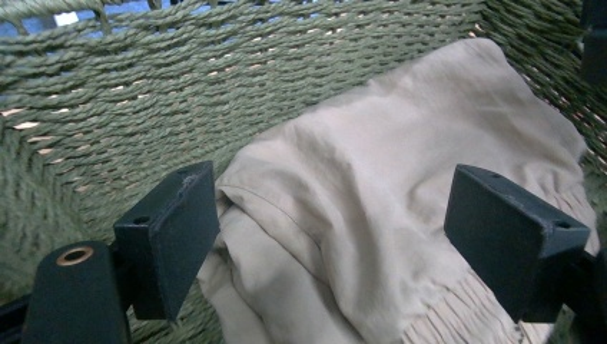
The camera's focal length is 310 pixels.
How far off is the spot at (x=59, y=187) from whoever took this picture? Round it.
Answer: Along the camera's viewing axis, the spot at (x=59, y=187) is 0.16 m out.
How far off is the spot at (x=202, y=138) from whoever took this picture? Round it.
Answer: Along the camera's viewing axis, the spot at (x=202, y=138) is 0.22 m out.
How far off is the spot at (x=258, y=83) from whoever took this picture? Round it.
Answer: Along the camera's viewing axis, the spot at (x=258, y=83) is 0.20 m out.
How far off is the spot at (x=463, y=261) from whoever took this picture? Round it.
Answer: Along the camera's viewing axis, the spot at (x=463, y=261) is 0.16 m out.
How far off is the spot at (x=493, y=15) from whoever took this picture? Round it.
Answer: Along the camera's viewing axis, the spot at (x=493, y=15) is 0.29 m out.
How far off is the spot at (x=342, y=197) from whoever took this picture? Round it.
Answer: Along the camera's viewing axis, the spot at (x=342, y=197) is 0.17 m out.
